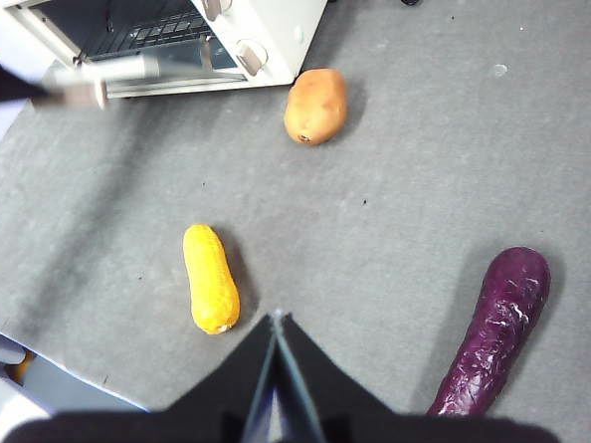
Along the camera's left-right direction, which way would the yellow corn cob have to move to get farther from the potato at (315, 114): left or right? left
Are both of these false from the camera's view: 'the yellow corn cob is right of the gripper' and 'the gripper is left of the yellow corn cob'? yes
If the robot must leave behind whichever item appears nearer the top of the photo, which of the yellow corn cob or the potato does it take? the yellow corn cob
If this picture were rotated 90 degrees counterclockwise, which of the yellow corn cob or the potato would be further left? the potato
